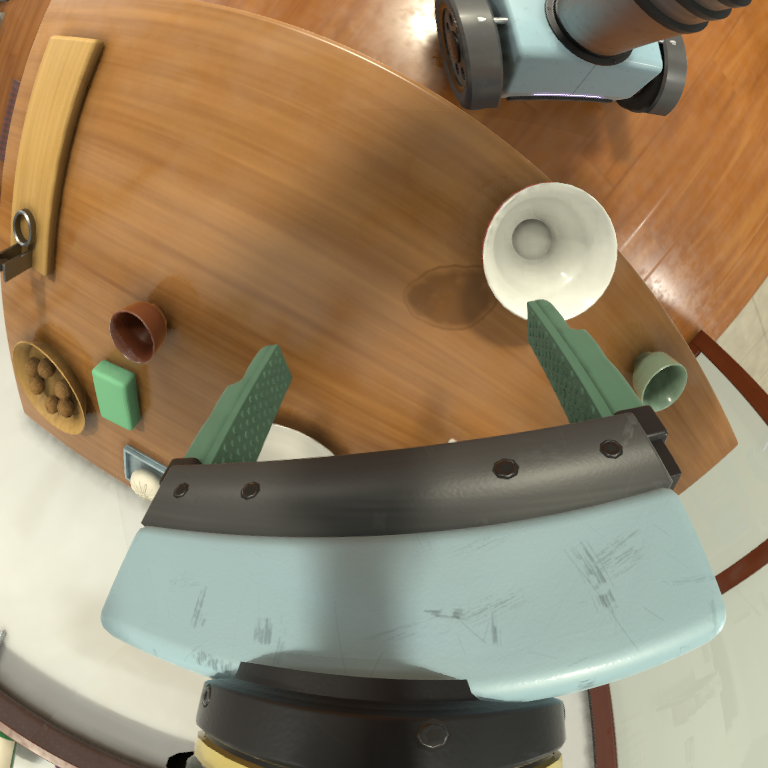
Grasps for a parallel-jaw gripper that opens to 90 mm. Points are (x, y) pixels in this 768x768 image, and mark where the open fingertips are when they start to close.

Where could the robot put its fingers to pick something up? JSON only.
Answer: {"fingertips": [[96, 360], [140, 380]]}

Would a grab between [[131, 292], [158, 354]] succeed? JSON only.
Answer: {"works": true}

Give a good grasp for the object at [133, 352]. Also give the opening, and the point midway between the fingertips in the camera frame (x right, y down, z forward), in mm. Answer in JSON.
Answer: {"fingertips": [[125, 294], [169, 354]], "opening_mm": 87, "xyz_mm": [-262, -66, 323]}

